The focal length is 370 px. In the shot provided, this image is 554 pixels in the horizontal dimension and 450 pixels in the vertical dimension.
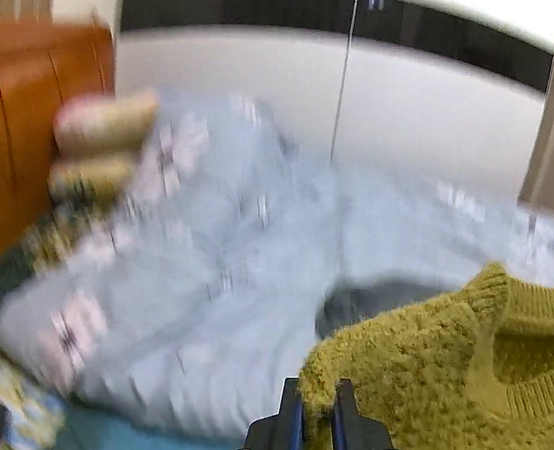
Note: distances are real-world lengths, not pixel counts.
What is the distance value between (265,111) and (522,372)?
1.144 m

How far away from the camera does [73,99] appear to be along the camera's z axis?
1.067 m

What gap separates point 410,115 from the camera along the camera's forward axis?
1.598 meters

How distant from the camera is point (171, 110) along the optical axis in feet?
3.056

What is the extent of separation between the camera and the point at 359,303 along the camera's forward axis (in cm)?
59.4

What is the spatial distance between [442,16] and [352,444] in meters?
1.802

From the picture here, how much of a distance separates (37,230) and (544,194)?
3.822 m

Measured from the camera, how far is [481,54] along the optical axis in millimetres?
1408

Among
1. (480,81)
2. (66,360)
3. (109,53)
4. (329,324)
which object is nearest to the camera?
(66,360)

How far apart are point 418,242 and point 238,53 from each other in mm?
1186

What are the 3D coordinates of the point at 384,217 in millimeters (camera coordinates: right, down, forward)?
(305, -25, 1015)

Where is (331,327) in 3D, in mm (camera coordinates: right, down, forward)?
(88, 166, 568)

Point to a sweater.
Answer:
[473, 391]

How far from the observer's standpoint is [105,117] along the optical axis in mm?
956

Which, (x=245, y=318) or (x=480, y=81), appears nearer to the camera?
(x=245, y=318)

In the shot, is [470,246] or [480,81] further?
[480,81]

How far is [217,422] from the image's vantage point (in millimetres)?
424

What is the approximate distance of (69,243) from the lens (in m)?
0.845
